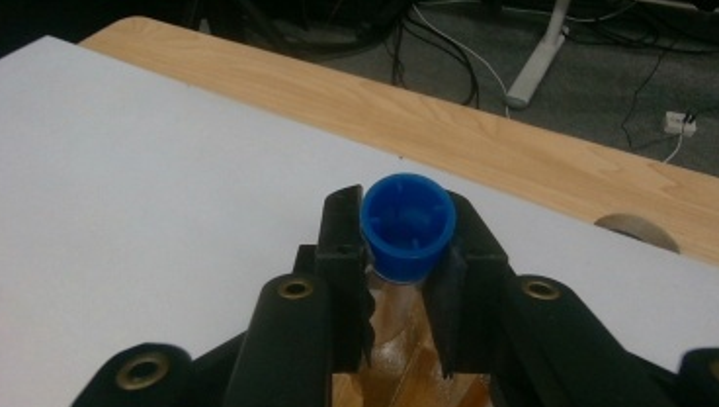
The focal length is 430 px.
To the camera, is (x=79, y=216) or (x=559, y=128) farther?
(x=559, y=128)

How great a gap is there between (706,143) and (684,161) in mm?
110

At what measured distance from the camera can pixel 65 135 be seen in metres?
0.32

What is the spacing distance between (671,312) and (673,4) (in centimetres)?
193.2

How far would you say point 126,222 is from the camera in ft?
0.87

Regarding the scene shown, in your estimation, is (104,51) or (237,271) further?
(104,51)

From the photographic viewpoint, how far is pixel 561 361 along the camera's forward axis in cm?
5.5

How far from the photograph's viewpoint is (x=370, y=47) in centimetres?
157.0

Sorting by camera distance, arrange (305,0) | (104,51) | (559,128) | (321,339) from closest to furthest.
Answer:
(321,339) → (104,51) → (559,128) → (305,0)

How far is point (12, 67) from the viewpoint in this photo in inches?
15.32

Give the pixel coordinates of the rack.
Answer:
(407, 386)

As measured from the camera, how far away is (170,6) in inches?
51.60

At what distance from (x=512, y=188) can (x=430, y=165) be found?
0.06 m

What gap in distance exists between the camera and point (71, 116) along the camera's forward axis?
1.108 feet

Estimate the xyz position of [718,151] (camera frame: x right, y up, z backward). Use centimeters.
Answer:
(97.4, 14.1, -116.5)

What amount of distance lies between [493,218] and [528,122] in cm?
112.4

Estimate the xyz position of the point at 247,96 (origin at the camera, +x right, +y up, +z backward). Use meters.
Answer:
(-0.101, 0.096, -0.379)

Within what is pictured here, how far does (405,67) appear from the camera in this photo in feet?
4.85
